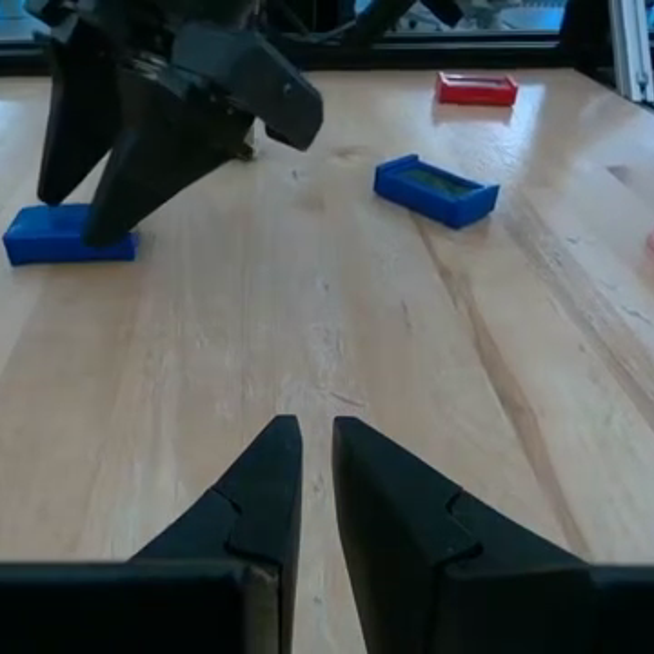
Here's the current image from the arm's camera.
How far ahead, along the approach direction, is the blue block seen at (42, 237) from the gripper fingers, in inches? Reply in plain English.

About 7.1 in, forward only.

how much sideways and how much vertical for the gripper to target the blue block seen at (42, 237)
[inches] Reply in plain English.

It needs 4.5 in to the left and 0.1 in up.

